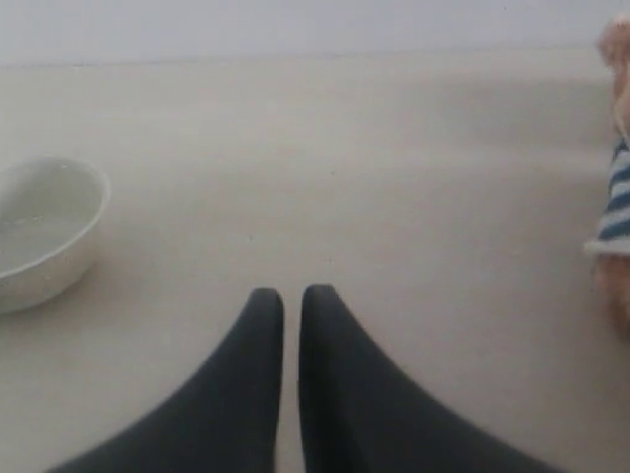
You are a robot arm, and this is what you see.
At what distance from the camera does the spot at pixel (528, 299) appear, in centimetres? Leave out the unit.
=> 35.6
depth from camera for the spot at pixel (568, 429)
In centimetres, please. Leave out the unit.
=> 29.0
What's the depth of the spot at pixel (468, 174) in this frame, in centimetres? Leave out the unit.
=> 46.1
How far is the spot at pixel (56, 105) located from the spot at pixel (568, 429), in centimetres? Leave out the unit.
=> 54.8
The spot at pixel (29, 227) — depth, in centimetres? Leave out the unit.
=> 42.2
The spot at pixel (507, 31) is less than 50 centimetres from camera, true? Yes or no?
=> No
